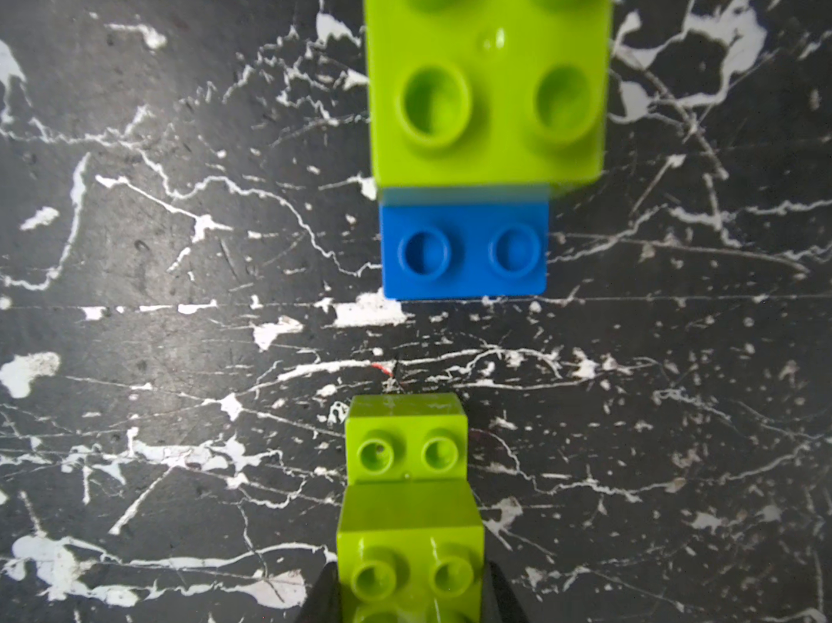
- Reading the picture downward from its upper edge, which comes last, the lime-green brick at pixel (488, 74) or the square lime brick at pixel (405, 432)?
- The square lime brick.
- Applying a synthetic depth-of-field filter focused right near the lens, which would lose less detail, the lime-green brick at pixel (488, 74) or the square lime brick at pixel (405, 432)?
- The lime-green brick.
